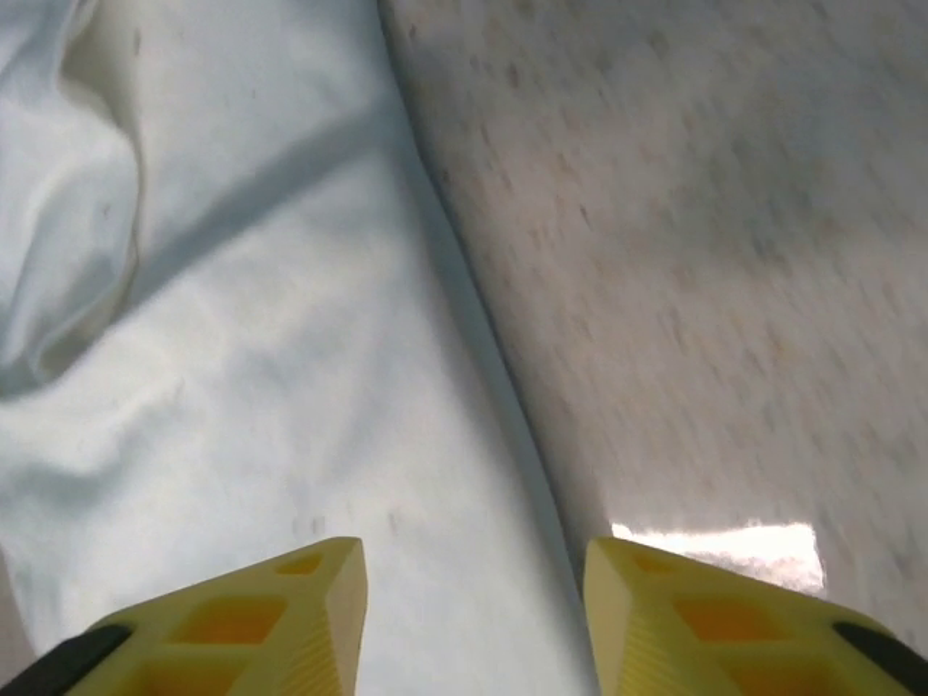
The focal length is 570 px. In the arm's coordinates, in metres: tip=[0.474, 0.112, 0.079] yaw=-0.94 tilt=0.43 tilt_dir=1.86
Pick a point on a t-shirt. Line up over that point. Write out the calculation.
T-shirt: pixel (218, 363)
Spot straight below the gripper: (567, 418)
Offset right in the picture ≈ -0.118 m
Offset up in the picture ≈ 0.001 m
Picture right, in the arm's axes = (cos(yaw), sin(yaw)) = (cos(-0.94), sin(-0.94)) = (0.590, -0.808)
Picture up, in the arm's axes = (-sin(yaw), cos(yaw)) = (0.808, 0.590)
Move = offset right × picture right + offset up × picture up = -0.118 × (0.590, -0.808) + 0.001 × (0.808, 0.590) = (-0.069, 0.096) m
Target = tip + move = (0.474, 0.112) + (-0.069, 0.096) = (0.405, 0.208) m
Distance to move = √((-0.069)² + 0.096²) = 0.118 m
Lined up already (within 0.02 m)? 0.118 ≥ 0.02, so no
